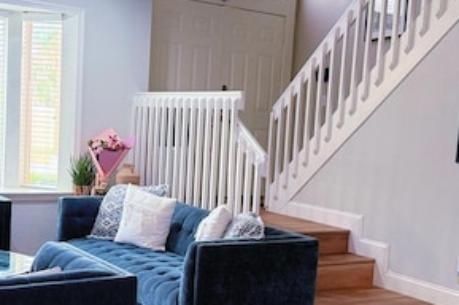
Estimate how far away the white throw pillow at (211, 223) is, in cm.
406.2
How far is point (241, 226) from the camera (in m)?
3.979
